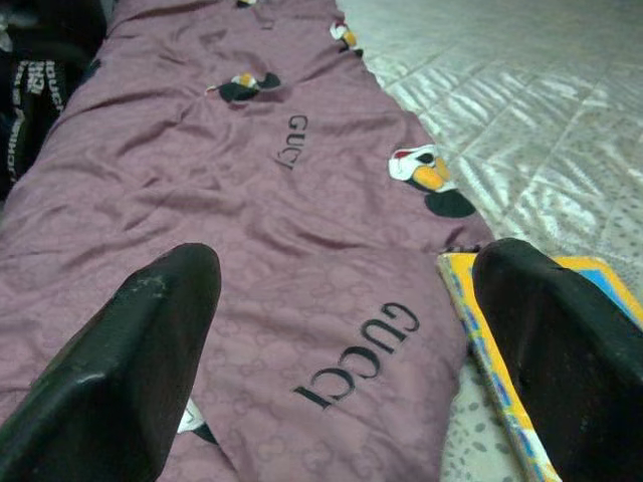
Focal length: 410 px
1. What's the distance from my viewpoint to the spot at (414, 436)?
~195mm
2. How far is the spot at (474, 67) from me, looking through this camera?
~750mm
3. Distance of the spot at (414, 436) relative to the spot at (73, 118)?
~563mm
